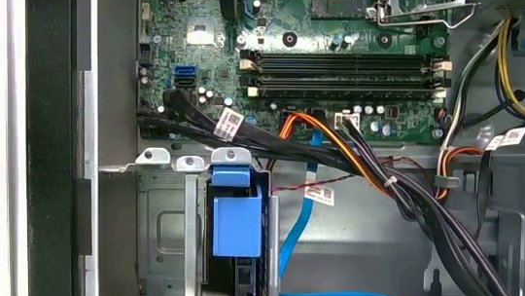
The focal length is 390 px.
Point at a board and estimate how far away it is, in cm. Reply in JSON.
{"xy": [185, 28], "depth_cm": 30.8}
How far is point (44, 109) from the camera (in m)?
0.154
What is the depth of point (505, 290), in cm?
20.5
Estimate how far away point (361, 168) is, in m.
0.255
